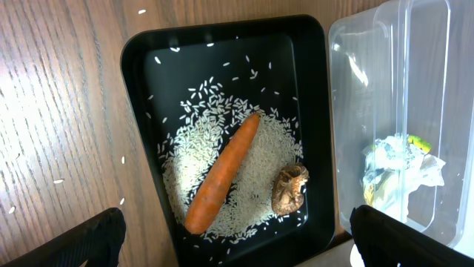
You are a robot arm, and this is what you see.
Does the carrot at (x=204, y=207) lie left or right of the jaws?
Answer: Left, judging by the image.
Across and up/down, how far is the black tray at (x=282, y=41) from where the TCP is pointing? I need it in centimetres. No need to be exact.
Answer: Approximately 5 cm to the right and 5 cm up.
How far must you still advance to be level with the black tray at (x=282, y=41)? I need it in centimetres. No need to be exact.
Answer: 20 cm ahead.
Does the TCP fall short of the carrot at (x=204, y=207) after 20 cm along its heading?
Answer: No.
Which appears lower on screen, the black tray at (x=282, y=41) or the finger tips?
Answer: In the photo, the finger tips appear lower than the black tray at (x=282, y=41).
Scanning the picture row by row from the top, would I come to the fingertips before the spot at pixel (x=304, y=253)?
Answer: Yes.
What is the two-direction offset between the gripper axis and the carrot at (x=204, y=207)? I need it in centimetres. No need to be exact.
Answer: To line the gripper up with the carrot at (x=204, y=207) in its own frame, it should move 3 cm to the left and 9 cm down.
